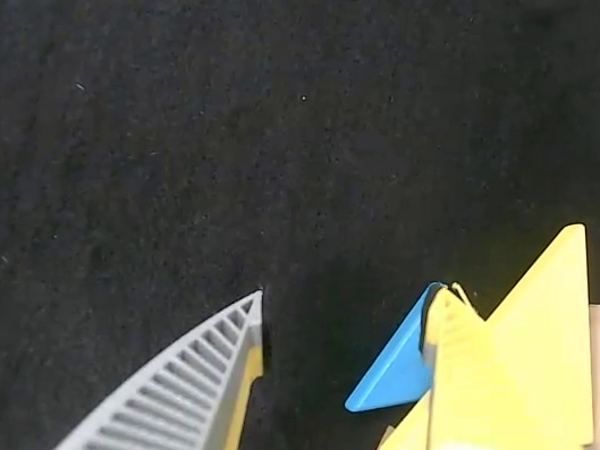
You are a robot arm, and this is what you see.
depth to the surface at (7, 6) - 16 centimeters
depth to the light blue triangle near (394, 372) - 15 centimeters
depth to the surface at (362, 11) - 17 centimeters
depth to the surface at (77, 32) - 16 centimeters
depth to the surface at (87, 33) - 16 centimeters
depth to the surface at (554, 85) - 17 centimeters
